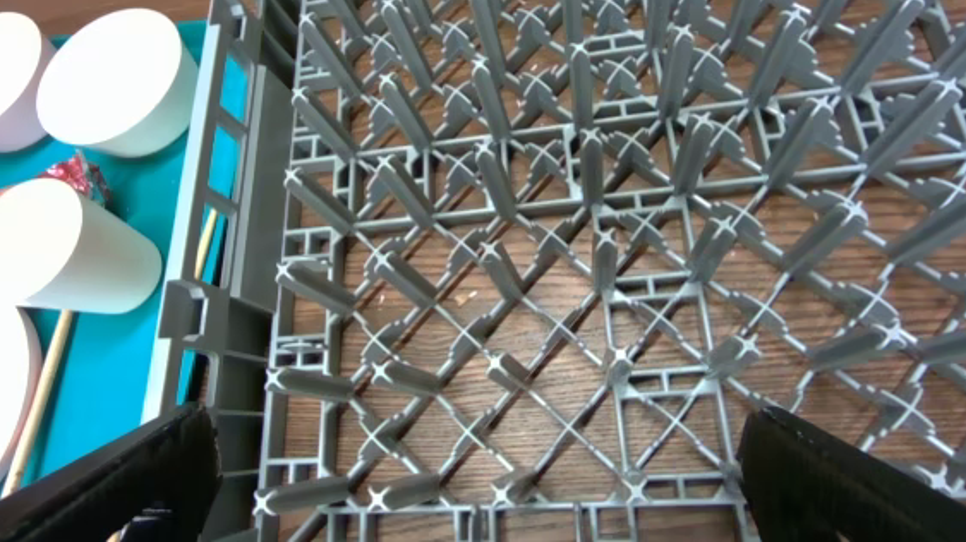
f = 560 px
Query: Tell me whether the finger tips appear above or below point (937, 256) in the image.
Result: below
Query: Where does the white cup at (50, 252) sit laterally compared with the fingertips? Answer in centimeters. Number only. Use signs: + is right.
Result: -24.7
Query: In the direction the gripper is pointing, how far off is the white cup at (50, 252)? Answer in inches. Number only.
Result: 8.2
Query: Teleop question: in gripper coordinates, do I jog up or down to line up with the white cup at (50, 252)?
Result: down
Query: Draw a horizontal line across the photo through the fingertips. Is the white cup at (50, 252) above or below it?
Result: above
